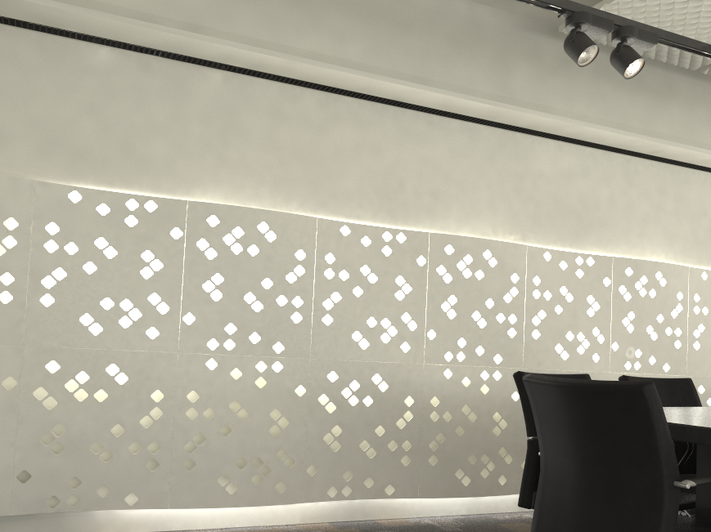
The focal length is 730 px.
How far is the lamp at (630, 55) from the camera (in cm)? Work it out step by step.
Endpoints: (628, 25), (628, 79)
Actual size ≈ 20.4 cm
Size in the image = 79 − 25 = 54 px
Depth = focal length × actual size ÷ size in the image = 730 × 20.4 ÷ 54 = 275.8 cm
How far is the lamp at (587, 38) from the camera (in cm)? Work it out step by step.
Endpoints: (606, 19), (578, 65)
Actual size ≈ 19.9 cm
Size in the image = √((606 − 578)² + (65 − 19)²) = 54 px
Depth = focal length × actual size ÷ size in the image = 730 × 19.9 ÷ 54 = 269.0 cm
